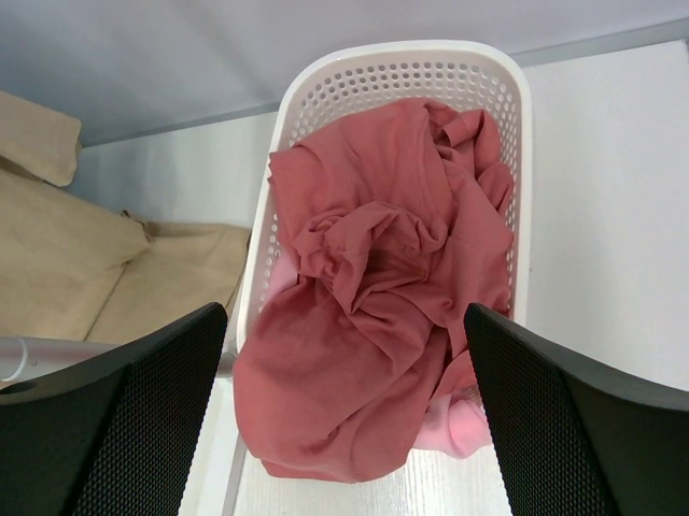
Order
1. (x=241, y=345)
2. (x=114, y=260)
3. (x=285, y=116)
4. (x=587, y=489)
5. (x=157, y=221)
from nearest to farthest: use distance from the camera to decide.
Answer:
(x=587, y=489) → (x=241, y=345) → (x=285, y=116) → (x=114, y=260) → (x=157, y=221)

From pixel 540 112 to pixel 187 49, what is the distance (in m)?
0.39

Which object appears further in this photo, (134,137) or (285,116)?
(134,137)

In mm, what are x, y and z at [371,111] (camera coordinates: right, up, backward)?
(23, 154, -432)

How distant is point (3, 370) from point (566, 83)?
1.746 ft

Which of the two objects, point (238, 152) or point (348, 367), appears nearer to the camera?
point (348, 367)

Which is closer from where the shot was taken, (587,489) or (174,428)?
(587,489)

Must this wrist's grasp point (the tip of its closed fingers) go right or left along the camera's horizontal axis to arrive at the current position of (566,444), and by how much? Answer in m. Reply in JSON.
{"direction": "right", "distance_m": 0.044}

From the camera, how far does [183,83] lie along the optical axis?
51.1 centimetres

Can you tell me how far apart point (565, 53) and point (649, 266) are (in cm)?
24.9

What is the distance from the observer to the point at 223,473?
0.42m

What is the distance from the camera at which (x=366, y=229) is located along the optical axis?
0.33 m

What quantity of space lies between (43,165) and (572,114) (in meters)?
0.52

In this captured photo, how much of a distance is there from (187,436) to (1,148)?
36.4cm

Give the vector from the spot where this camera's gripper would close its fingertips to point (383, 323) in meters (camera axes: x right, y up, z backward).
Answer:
(0.029, -0.033, -0.191)

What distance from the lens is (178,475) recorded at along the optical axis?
11.1 centimetres

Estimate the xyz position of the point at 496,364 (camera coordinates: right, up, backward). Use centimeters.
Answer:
(4.2, -3.0, -12.1)

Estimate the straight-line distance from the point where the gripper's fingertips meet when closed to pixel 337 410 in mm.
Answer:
176

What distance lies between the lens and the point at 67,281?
488mm

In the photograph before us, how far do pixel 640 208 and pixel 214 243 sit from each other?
1.484 ft

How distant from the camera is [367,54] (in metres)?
0.41

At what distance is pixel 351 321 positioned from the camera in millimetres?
359

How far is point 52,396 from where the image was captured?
0.227ft

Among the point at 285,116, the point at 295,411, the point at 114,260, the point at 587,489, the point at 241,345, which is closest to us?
the point at 587,489

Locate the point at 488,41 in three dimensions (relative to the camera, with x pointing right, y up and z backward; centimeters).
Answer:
(15.3, 24.2, -46.0)

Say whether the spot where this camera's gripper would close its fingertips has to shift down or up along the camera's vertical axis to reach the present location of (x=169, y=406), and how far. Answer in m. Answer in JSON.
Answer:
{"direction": "down", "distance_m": 0.020}

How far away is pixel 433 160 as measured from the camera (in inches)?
15.32
